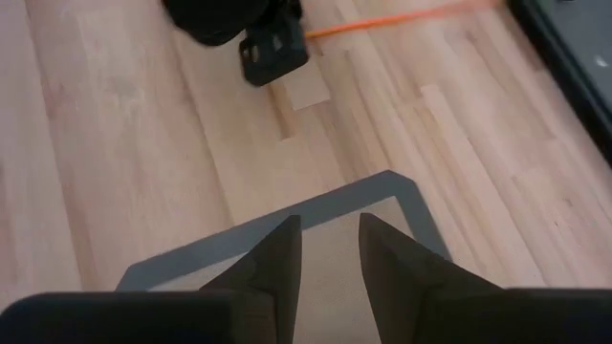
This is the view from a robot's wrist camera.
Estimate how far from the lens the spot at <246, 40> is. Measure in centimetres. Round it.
Around 24 centimetres
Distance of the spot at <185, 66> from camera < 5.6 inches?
No
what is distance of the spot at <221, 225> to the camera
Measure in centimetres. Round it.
Around 29 centimetres
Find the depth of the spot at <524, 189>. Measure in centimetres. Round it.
Around 31 centimetres
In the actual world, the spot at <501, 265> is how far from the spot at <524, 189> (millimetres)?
Around 83 millimetres
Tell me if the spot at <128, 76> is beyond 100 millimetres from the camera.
Yes
